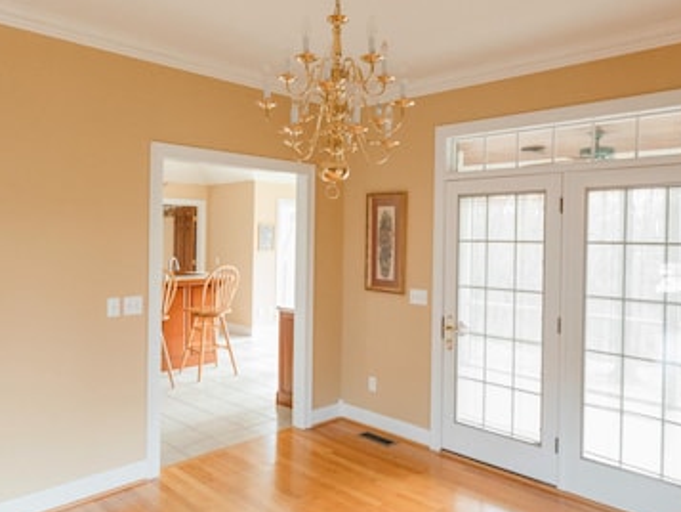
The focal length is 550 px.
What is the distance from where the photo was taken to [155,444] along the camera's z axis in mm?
3735

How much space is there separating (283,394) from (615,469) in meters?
2.96

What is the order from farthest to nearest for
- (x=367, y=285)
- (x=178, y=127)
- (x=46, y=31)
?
1. (x=367, y=285)
2. (x=178, y=127)
3. (x=46, y=31)

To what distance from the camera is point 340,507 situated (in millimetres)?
3353

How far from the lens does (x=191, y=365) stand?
6753 millimetres

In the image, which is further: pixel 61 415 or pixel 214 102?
pixel 214 102

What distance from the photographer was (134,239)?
3.58m

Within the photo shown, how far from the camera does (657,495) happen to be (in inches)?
125

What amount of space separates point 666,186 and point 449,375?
6.52 feet

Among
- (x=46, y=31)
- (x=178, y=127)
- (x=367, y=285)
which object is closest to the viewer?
(x=46, y=31)

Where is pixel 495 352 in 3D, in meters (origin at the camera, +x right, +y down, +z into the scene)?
(1.11, 0.69, 3.94)

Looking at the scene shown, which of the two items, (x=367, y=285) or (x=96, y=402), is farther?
(x=367, y=285)

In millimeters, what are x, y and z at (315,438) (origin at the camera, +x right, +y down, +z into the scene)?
(-196, 1459, 4466)

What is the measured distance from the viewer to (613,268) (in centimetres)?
332

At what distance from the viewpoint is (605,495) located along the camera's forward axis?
11.1ft

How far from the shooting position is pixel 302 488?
11.8 feet

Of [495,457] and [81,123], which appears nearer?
[81,123]

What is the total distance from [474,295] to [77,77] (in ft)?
9.82

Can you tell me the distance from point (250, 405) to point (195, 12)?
11.9 feet

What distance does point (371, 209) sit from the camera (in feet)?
15.2

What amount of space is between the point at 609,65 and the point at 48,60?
131 inches

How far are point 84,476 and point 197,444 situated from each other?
3.37ft

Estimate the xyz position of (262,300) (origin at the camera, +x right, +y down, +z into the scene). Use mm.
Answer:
(-1299, 737, 9218)
